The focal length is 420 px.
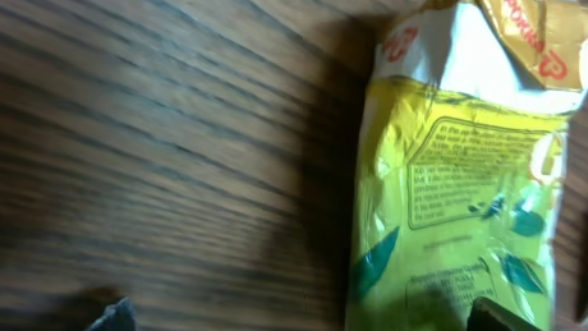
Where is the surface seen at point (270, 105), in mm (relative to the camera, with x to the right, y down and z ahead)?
(-6, -16, 113)

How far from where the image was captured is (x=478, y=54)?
0.296 feet

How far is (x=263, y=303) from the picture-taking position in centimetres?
12.0

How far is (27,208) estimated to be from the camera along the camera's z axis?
8.9cm

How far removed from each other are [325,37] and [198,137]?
0.151 feet

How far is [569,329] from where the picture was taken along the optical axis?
0.214m

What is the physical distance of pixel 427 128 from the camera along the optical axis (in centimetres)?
9.4

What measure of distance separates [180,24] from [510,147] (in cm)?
8.7

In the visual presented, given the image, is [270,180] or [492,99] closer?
[492,99]

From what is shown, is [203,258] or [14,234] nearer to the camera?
[14,234]

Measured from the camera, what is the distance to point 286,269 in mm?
123

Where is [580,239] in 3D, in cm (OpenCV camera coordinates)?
(14.6, 3.8, 20.7)

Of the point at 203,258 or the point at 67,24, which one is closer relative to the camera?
the point at 67,24

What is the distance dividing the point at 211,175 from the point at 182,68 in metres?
0.028

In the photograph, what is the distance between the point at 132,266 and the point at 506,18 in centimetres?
10.3

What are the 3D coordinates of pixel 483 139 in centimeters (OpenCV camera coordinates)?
(4.6, -0.6, 10.0)

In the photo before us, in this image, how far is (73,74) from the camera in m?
0.089

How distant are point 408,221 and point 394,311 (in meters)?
0.021

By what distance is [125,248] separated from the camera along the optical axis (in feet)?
0.326

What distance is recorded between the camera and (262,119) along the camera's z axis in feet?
0.368
